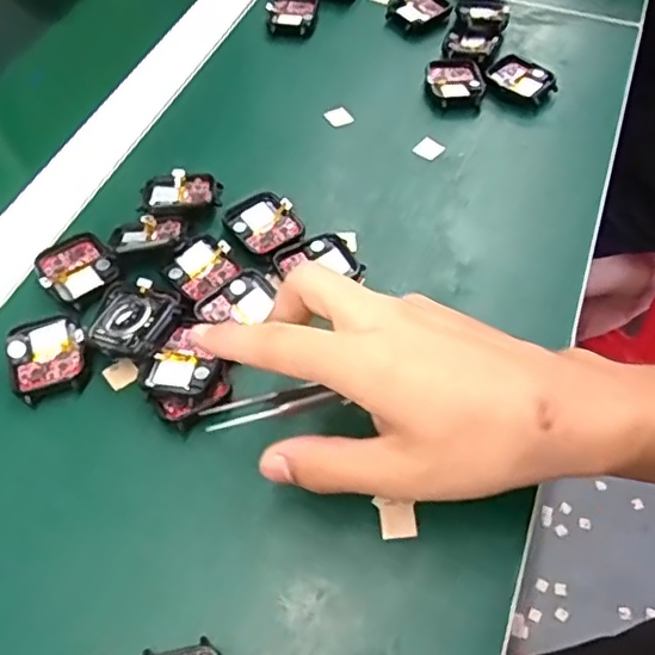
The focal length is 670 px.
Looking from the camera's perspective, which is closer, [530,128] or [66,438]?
[66,438]

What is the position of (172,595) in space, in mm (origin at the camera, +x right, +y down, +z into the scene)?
(-67, 117, 297)

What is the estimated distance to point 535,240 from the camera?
1.307 feet

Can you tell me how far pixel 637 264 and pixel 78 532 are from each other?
858mm

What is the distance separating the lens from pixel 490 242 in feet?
1.29

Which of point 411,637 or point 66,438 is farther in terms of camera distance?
point 66,438

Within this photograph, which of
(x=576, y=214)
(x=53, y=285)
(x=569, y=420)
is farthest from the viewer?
(x=576, y=214)

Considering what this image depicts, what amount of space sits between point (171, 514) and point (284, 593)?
0.07 meters

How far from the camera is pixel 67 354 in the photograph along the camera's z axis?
1.138 ft

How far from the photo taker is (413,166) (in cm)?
43.4

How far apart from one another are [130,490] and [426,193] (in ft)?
0.80

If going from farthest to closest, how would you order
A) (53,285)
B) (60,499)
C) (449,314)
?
(53,285) > (60,499) > (449,314)

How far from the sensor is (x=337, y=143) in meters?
0.45

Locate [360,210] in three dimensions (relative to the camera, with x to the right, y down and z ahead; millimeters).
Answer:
(22, -73, 414)

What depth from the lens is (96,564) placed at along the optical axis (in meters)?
0.31

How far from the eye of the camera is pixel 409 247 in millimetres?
394

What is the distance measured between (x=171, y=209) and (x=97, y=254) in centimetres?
4.9

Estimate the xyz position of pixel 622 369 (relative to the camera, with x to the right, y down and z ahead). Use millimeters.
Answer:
(129, 18, 286)

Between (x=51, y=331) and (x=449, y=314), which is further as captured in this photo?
(x=51, y=331)

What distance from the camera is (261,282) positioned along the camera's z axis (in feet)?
1.19

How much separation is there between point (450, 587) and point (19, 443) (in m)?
0.21

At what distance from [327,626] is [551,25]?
0.47 metres

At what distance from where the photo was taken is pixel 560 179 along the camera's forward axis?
42.4cm
